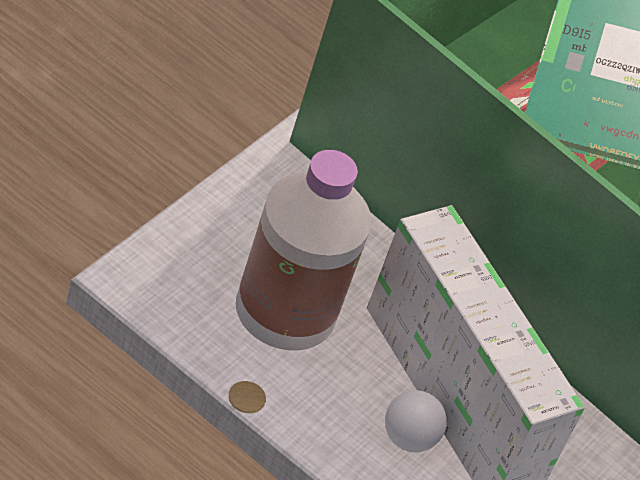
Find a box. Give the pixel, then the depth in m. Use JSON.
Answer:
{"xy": [472, 350], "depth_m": 1.449}

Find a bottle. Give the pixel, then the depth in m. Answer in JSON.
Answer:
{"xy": [304, 254], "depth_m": 1.450}

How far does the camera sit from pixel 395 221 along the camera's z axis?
5.264 ft

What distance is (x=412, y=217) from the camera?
1.49 m

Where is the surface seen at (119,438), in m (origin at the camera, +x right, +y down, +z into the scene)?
(-0.218, 0.216, 2.506)

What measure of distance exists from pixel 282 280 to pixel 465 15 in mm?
345

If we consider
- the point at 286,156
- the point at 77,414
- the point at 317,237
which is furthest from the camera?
the point at 77,414

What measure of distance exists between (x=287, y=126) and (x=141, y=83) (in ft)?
3.99

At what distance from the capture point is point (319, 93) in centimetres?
159.5

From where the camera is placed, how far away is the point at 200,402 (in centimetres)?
150.2

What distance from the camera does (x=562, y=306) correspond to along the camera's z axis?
5.006 ft

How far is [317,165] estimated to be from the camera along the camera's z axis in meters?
1.44

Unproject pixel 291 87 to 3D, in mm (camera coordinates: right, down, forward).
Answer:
(-36, -192, 2902)

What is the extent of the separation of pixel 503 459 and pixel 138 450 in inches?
43.43

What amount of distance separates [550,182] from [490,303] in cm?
8.8

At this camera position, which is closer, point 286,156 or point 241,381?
point 241,381

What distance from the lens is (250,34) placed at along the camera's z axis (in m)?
2.95

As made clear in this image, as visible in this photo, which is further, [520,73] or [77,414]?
[77,414]

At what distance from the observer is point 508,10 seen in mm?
1779
